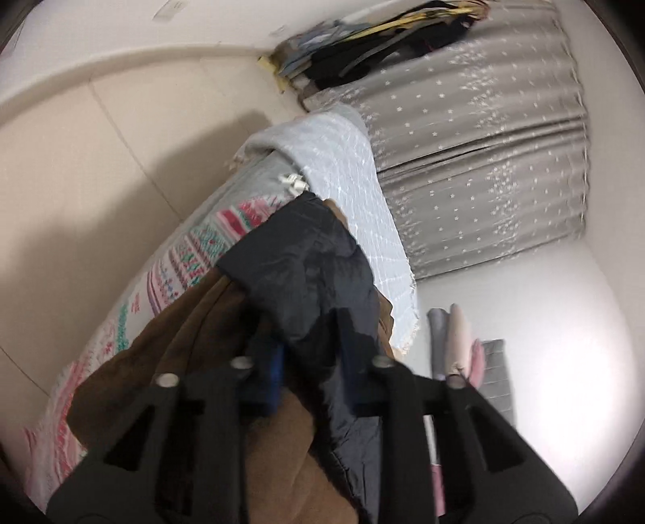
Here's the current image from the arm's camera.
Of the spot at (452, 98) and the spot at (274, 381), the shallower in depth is the spot at (274, 381).
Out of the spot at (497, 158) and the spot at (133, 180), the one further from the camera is the spot at (497, 158).
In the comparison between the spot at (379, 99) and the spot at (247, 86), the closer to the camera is the spot at (247, 86).
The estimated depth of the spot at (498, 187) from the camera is 1.69 m.
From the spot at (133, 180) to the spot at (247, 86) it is 0.93 m.
